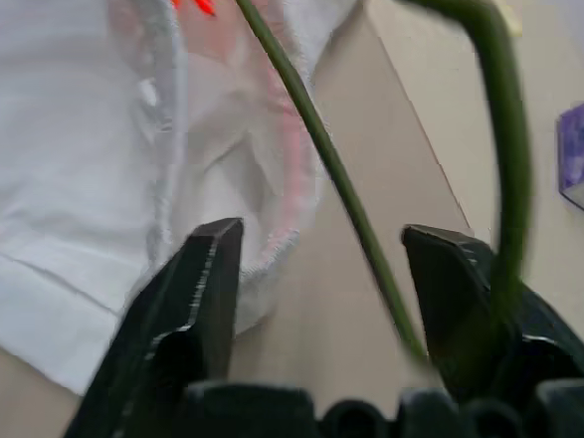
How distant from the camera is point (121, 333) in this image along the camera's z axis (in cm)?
6.2

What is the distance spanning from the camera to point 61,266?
0.642 ft

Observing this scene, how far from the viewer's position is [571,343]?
0.201ft

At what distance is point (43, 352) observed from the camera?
0.568ft

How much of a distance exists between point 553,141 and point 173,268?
20.68 inches

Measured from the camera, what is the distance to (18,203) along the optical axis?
20.0cm

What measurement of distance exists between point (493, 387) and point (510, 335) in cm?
1.0

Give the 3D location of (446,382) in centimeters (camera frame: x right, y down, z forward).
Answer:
(3.0, 3.2, 7.8)

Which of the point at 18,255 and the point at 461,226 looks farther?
the point at 461,226

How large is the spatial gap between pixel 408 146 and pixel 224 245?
27.2 centimetres

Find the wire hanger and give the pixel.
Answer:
(328, 157)

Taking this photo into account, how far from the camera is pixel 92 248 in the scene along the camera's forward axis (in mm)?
206

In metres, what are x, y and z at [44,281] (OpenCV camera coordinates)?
(-0.119, 0.030, 0.189)

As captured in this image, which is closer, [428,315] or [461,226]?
[428,315]

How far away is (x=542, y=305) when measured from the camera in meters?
0.065

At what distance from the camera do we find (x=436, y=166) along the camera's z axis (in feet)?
1.085

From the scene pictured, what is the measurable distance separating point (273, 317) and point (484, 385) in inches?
6.41

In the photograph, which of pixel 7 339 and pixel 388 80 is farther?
pixel 388 80
